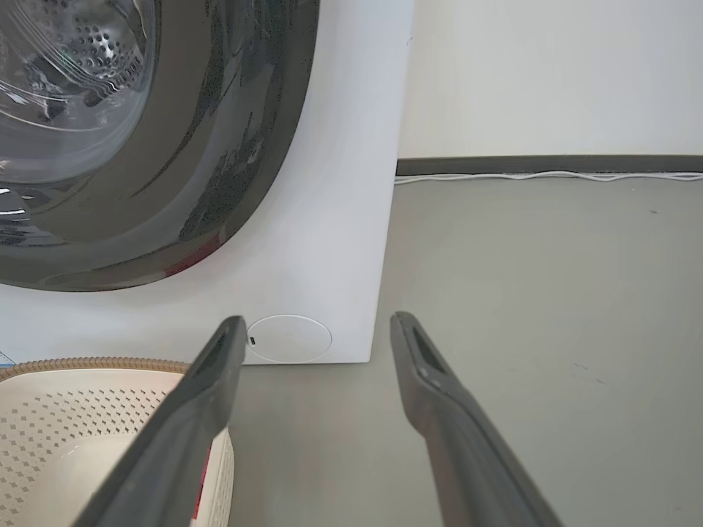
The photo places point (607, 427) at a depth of 0.508 m.
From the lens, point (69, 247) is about 0.315 m away.
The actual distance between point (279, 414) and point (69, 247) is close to 0.334 m.
